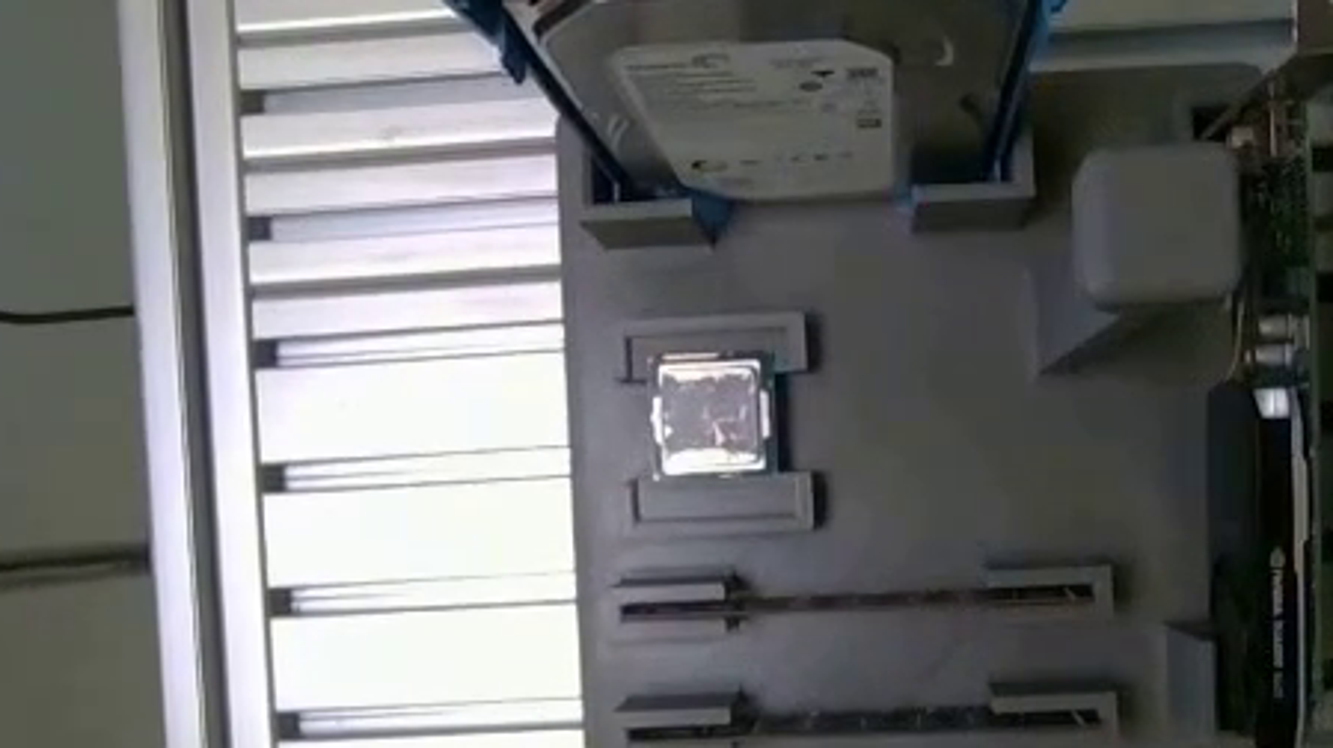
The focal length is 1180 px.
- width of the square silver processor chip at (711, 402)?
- My estimate is 3.5cm.
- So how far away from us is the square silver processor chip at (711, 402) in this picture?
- It's roughly 34.1cm from the lens.
